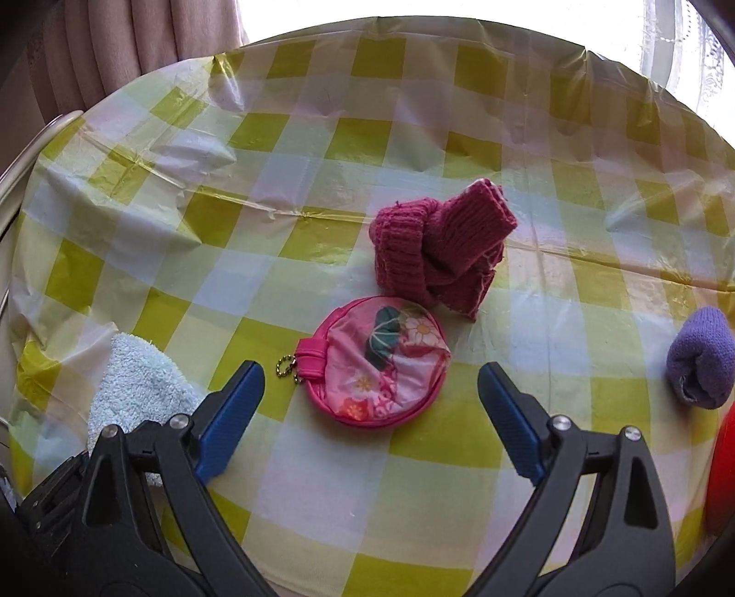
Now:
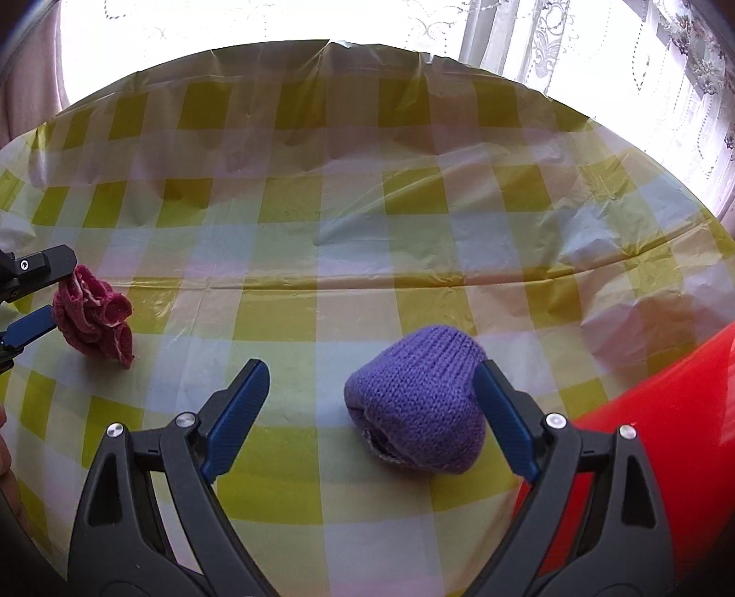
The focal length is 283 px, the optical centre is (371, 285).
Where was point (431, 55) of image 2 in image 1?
[655, 84]
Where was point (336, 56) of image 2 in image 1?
[595, 64]
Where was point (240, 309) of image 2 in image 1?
[576, 276]
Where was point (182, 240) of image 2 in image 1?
hidden
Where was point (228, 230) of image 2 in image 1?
[533, 199]
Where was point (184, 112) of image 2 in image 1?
[459, 71]
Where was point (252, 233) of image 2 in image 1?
[557, 207]
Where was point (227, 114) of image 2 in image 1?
[506, 86]
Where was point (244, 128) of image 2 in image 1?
[524, 105]
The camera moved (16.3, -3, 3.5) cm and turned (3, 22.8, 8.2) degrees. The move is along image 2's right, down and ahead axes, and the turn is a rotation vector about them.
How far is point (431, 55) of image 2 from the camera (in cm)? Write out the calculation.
In image 1: (655, 84)
Lens distortion: too large to triangulate
Estimated depth ≈ 22.3 cm
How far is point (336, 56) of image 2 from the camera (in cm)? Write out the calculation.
In image 1: (595, 64)
Lens distortion: too large to triangulate
Estimated depth ≈ 21.4 cm
